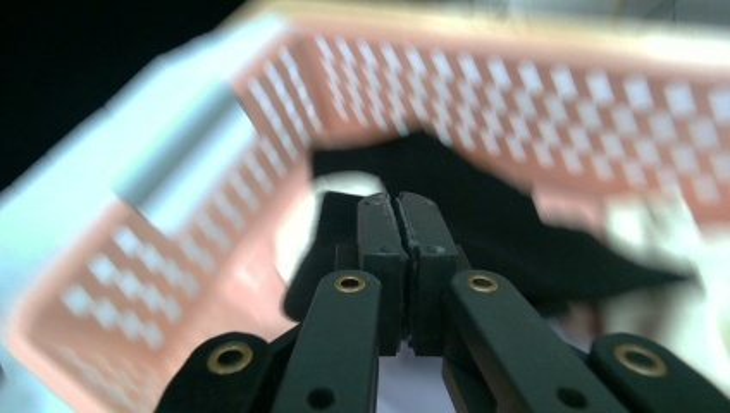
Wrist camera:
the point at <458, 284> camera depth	7.2 centimeters
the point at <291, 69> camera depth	22.9 centimeters
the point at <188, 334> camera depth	20.1 centimeters
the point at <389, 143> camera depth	23.9 centimeters
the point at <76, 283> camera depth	15.3 centimeters
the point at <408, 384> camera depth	16.1 centimeters
